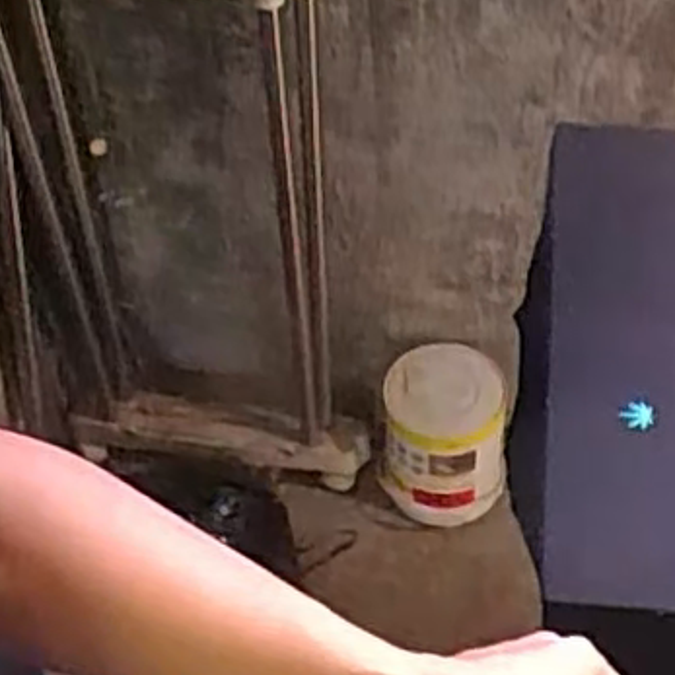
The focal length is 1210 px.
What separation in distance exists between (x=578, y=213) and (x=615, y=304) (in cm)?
8.9

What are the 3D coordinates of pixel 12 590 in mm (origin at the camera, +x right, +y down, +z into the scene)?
(-128, 100, 490)

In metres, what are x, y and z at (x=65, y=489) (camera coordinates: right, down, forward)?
(-0.109, 0.061, 0.498)

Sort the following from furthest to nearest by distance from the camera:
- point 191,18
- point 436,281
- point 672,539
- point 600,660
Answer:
1. point 436,281
2. point 191,18
3. point 672,539
4. point 600,660

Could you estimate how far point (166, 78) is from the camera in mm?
1392

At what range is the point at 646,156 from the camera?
3.027ft

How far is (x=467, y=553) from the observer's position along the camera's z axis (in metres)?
1.743

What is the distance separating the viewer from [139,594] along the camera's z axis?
50.6 cm

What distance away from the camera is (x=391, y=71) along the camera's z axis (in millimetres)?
1392

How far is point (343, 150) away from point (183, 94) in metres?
0.208

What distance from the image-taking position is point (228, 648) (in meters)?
0.517

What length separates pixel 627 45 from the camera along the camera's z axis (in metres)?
1.336

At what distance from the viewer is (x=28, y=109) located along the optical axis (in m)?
1.395

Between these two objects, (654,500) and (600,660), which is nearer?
(600,660)

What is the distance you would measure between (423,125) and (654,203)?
0.596 m

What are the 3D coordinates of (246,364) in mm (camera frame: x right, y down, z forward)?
(-130, 40, 1765)

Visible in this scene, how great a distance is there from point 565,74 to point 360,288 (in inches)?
17.71

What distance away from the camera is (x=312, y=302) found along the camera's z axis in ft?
5.533

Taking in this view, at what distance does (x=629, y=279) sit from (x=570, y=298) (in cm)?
5.4

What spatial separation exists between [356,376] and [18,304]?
0.512 metres

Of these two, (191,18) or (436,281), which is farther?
(436,281)

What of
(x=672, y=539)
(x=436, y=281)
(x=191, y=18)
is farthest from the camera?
(x=436, y=281)

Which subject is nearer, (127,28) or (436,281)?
(127,28)
